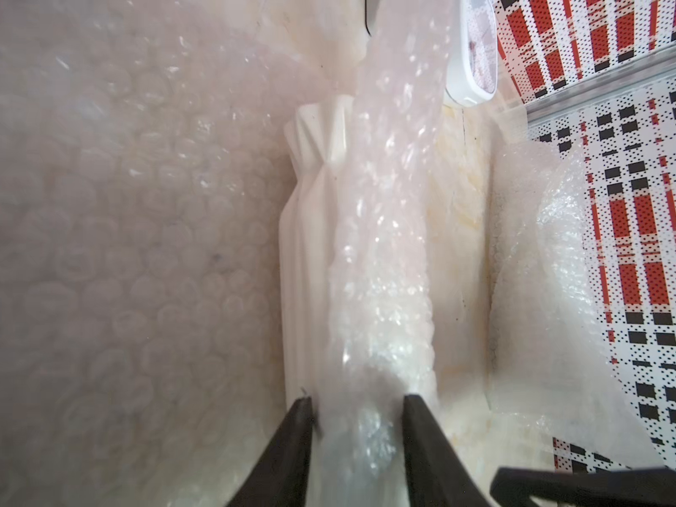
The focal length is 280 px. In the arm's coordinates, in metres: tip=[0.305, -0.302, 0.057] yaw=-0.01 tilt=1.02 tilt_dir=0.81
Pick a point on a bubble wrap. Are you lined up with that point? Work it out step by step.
Bubble wrap: at (121, 176)
Spot straight below the gripper: (353, 411)
Gap right in the image ≈ -0.064 m
Gap up in the image ≈ 0.072 m
Image right, in the arm's axes = (cos(yaw), sin(yaw)) = (cos(-0.01), sin(-0.01)) = (1.000, -0.010)
Image up, in the arm's axes = (-sin(yaw), cos(yaw)) = (0.010, 1.000)
Move = gap right × image right + gap up × image up = -0.064 × (1.000, -0.010) + 0.072 × (0.010, 1.000) = (-0.063, 0.073) m
Target = tip + move = (0.305, -0.302) + (-0.063, 0.073) = (0.242, -0.229) m
Distance to move = √((-0.063)² + 0.073²) = 0.096 m
Lined up (within 0.02 m)? 0.096 ≥ 0.02, so no
